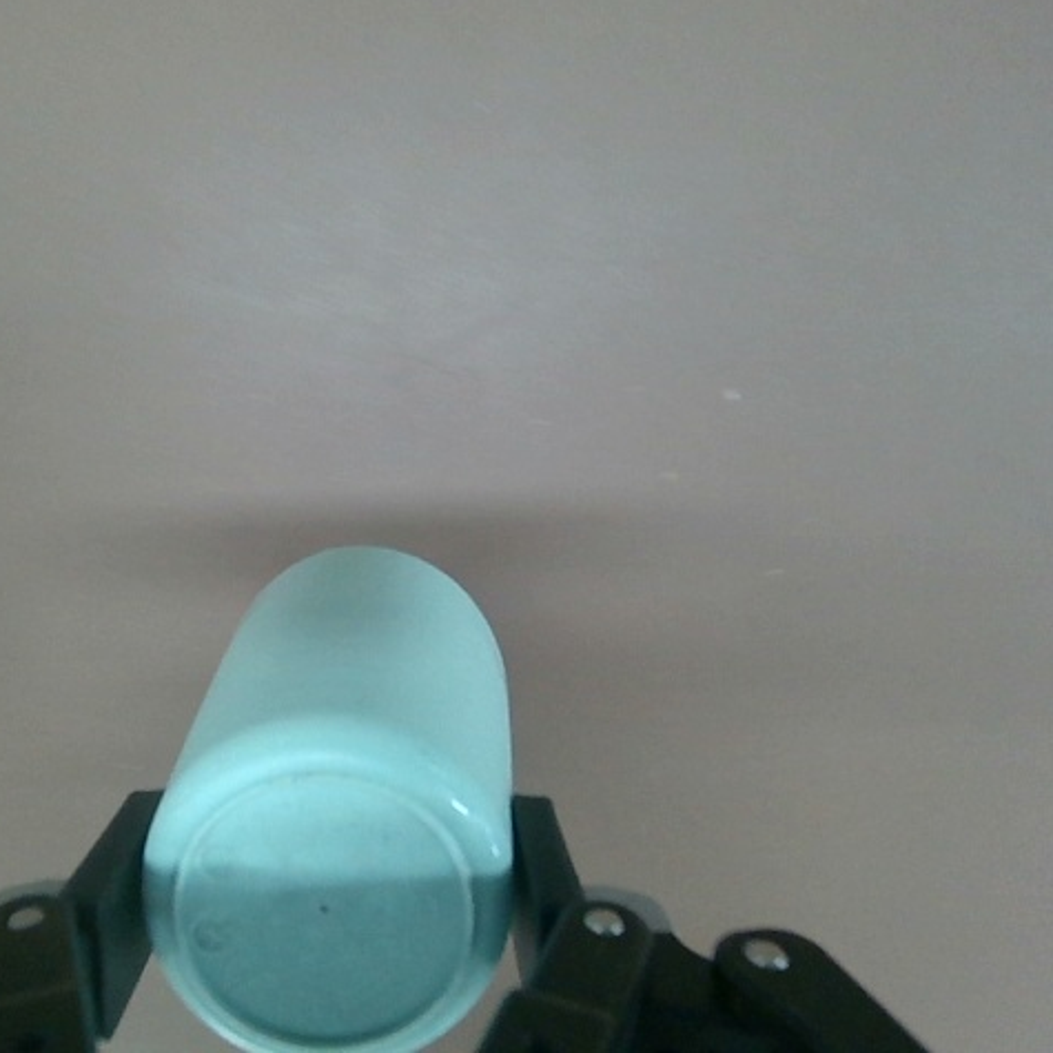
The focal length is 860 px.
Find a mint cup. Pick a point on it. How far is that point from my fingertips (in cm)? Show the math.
Where the fingertips would meet: at (346, 836), depth ≈ 16.4 cm
Mint cup: at (331, 841), depth ≈ 12.5 cm
Forward = object depth - fingertip depth = 12.5 - 16.4 = -3.9 cm
Right of the fingertips ≈ 0.0 cm
Down from the fingertips ≈ -1.4 cm
Total distance = sqrt(forward^2 + right^2 + down^2) = sqrt((-3.9)^2 + 0.0^2 + (-1.4)^2) = 4.1 cm
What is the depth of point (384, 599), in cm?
18.1
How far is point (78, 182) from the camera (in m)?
0.348
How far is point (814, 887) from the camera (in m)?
0.397
